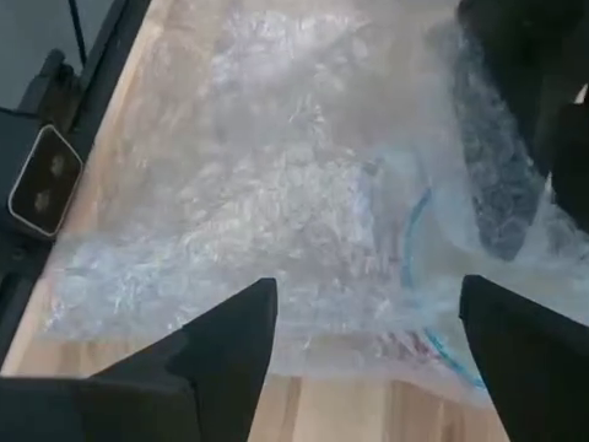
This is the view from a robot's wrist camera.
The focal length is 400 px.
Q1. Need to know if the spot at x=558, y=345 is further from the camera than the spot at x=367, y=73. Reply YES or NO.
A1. NO

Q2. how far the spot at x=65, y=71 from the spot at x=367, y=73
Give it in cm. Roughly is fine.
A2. 19 cm

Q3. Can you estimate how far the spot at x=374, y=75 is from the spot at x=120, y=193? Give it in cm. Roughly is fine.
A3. 19 cm

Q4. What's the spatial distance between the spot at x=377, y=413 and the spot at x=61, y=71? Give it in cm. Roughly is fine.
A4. 25 cm

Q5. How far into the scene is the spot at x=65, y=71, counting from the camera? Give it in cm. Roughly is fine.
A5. 22 cm

